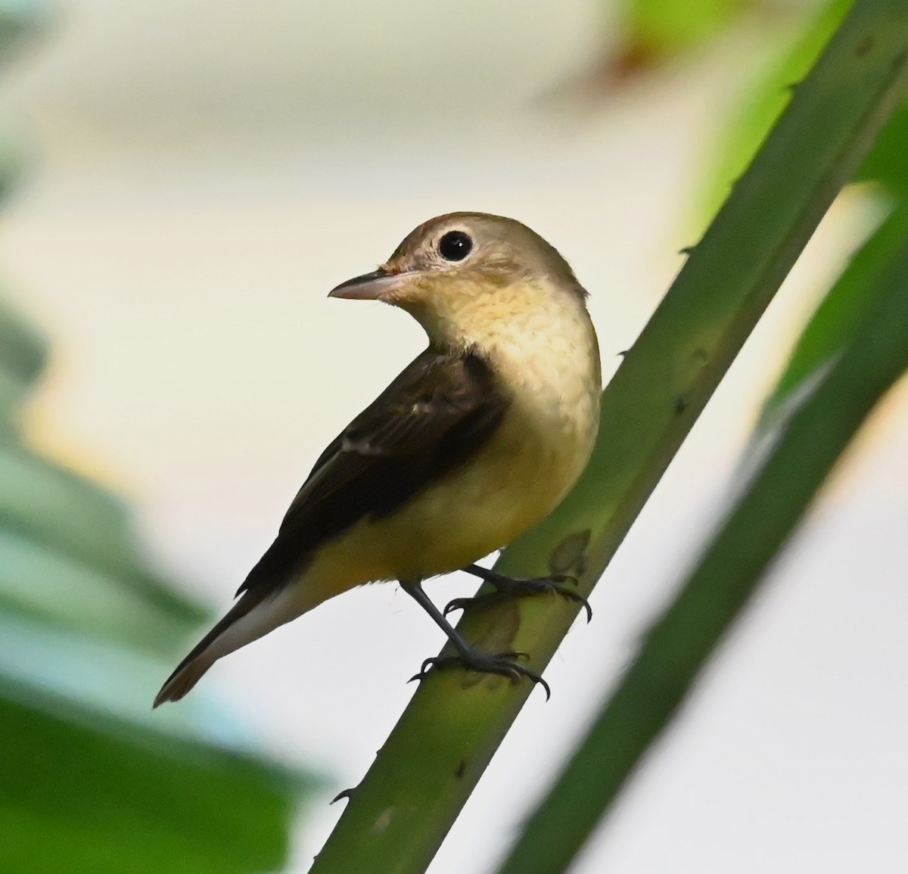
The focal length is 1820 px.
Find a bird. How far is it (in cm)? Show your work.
Pixel: (440, 440)
Edge pixels: (178, 698), (560, 255)
Size in the image = √((560 - 178)² + (698 - 255)²) = 585 px
Real size ≈ 10.4 cm
Distance = focal length · real size / size in the image = 1820 · 10.4 / 585 = 32.4 cm
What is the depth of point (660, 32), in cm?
32.4
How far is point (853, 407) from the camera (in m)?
0.237
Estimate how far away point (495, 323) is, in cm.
32.4
